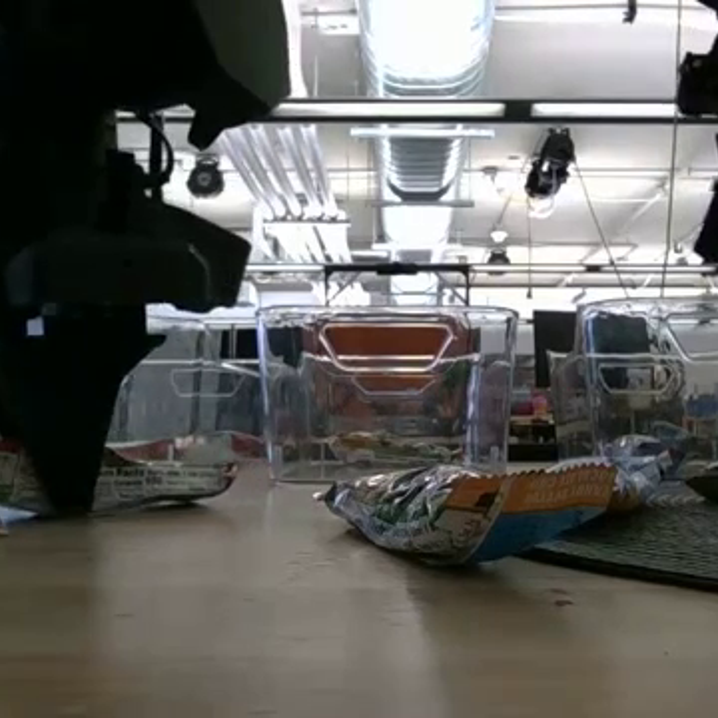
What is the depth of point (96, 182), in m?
0.26
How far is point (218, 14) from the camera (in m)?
0.22
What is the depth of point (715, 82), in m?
0.44
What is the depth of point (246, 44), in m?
0.23
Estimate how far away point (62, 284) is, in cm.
18.5
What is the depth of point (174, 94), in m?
0.24
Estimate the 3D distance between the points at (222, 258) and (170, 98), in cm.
7.2
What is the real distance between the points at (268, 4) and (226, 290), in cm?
11.7
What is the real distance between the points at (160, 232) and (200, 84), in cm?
6.7
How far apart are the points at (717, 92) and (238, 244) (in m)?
0.35
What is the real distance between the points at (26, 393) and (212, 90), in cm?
12.9
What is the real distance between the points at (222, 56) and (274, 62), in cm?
3.1
